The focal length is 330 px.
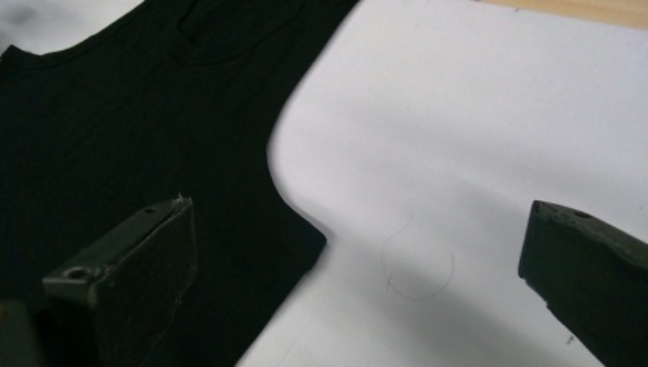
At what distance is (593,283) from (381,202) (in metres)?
0.096

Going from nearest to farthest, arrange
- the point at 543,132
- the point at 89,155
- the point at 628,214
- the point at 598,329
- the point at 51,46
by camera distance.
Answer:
the point at 598,329
the point at 628,214
the point at 543,132
the point at 89,155
the point at 51,46

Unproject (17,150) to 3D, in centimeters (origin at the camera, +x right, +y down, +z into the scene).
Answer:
(-22.5, -2.5, 24.3)

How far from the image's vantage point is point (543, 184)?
147 millimetres

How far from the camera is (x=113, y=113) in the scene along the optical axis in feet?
0.777

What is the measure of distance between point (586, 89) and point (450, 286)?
0.124m

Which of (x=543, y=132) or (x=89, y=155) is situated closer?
(x=543, y=132)

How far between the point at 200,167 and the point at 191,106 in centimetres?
5.3

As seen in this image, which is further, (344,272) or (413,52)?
(413,52)

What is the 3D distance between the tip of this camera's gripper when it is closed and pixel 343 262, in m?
0.048

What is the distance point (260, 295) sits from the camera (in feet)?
0.499

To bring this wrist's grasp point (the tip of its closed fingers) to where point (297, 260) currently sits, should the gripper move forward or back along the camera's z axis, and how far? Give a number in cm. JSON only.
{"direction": "forward", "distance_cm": 4.3}

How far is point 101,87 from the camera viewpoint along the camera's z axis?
255 mm

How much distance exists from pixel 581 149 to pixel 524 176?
0.095ft

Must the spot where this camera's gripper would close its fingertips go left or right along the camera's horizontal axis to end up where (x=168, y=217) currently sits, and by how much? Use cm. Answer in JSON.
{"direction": "left", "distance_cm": 4.5}

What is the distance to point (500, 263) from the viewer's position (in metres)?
0.136

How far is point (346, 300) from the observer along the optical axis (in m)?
0.143

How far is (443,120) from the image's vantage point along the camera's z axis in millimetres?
175

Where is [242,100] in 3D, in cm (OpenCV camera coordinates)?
(-5.2, -5.4, 21.3)

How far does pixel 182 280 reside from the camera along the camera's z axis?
0.271 feet

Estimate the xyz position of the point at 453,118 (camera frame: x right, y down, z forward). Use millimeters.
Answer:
(69, -35, 175)

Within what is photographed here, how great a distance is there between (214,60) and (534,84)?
0.204 metres

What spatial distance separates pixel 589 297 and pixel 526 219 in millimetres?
77

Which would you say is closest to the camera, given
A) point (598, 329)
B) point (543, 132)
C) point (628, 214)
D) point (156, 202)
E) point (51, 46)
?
point (598, 329)

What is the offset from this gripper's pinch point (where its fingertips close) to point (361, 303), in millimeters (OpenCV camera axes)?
(7, 42, 29)

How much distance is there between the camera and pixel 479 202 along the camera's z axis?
150mm
